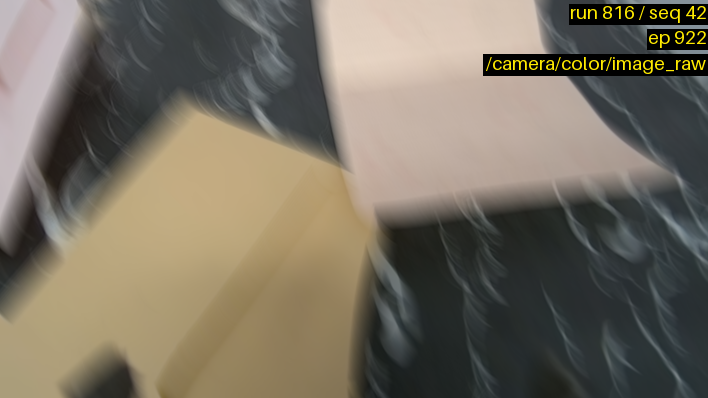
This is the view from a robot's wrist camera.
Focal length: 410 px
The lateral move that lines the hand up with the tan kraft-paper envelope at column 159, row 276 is 7.6cm left.
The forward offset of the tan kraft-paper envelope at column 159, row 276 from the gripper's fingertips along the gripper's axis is 6.9cm.
